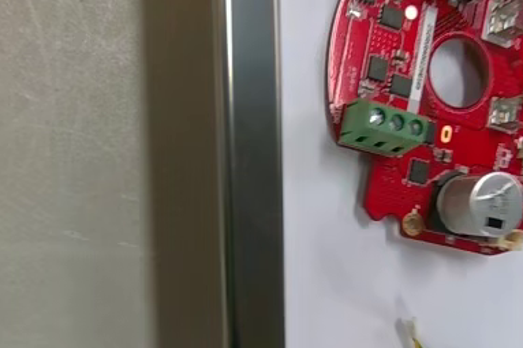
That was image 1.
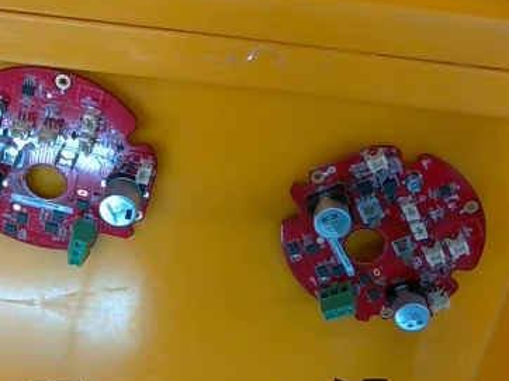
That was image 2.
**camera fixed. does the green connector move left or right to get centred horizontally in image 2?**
right

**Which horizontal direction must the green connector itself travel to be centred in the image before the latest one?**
left

